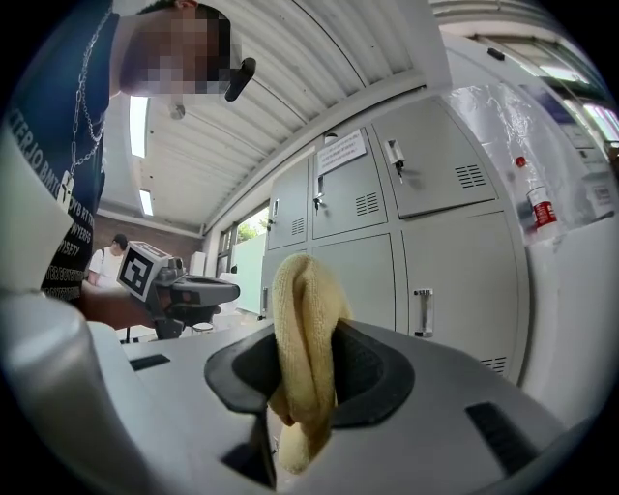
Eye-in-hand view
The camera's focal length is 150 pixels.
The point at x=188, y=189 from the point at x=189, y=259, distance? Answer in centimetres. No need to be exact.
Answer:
262
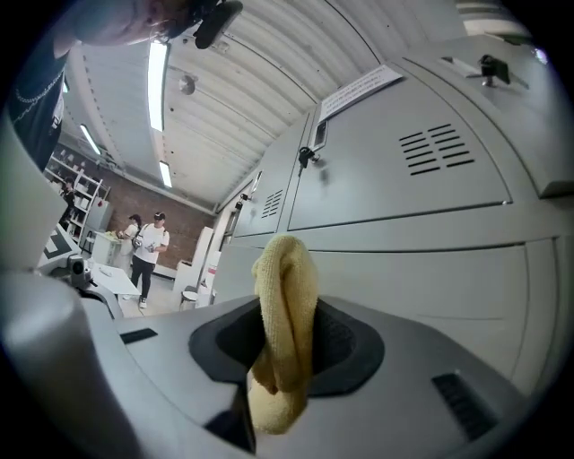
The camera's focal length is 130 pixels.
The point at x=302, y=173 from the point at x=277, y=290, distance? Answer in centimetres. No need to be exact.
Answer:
23
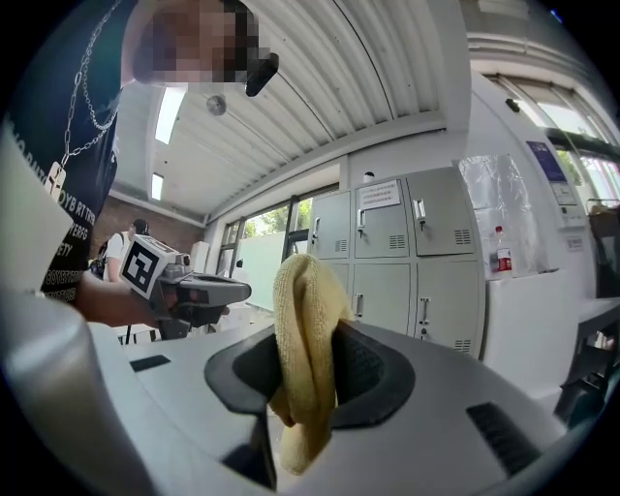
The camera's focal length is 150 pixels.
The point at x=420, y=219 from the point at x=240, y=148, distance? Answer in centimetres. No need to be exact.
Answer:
231
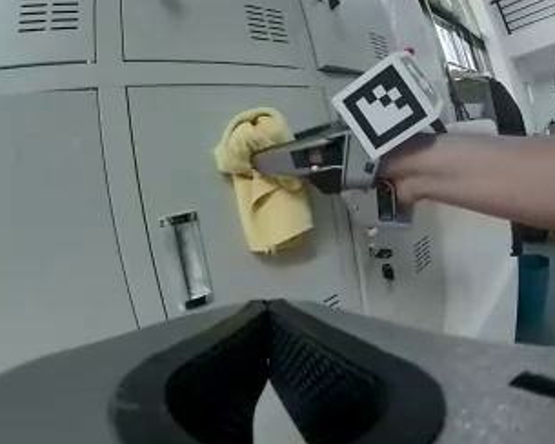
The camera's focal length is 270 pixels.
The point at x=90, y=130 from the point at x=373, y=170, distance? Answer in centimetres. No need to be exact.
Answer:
28
